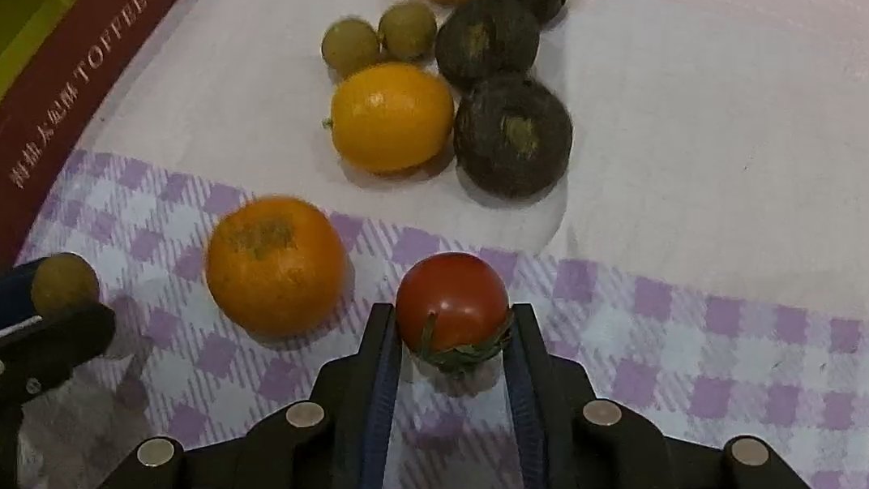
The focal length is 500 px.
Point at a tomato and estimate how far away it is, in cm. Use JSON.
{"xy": [451, 302], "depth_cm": 10.9}
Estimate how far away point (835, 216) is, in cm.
14.8
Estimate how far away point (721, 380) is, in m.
0.126
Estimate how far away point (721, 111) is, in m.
0.175
